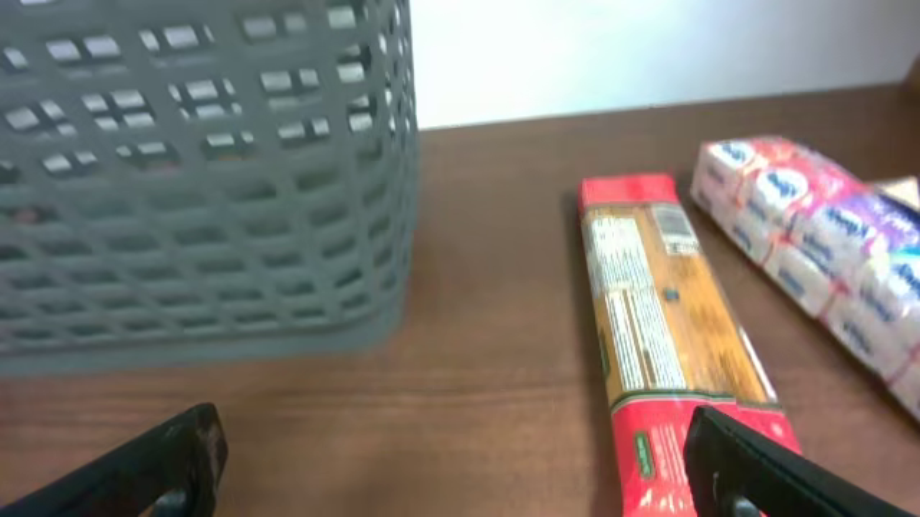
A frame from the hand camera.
Quick one: lateral offset from the jaws to the barcode located at (679,237)? Use cm. Tell me briefly.
=> Close to 16.3 centimetres right.
How much approach distance remains between the fingertips and the barcode located at (679,237)? Use cm. Tell me briefly.
=> Approx. 24.8 centimetres.
